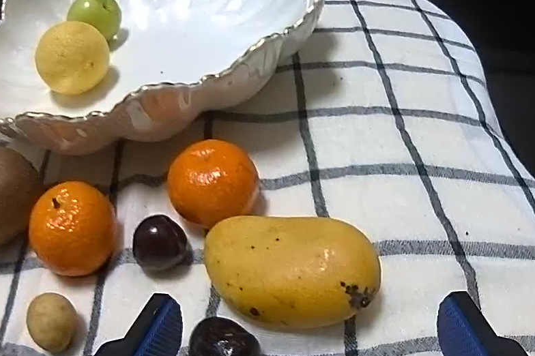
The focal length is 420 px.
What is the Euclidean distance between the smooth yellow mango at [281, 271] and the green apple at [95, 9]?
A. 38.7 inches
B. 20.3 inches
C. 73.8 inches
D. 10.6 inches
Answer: D.
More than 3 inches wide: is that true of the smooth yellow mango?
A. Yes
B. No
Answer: B.
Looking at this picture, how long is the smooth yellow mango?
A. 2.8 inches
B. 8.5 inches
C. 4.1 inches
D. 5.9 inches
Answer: A.
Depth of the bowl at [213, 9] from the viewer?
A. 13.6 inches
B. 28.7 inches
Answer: A.
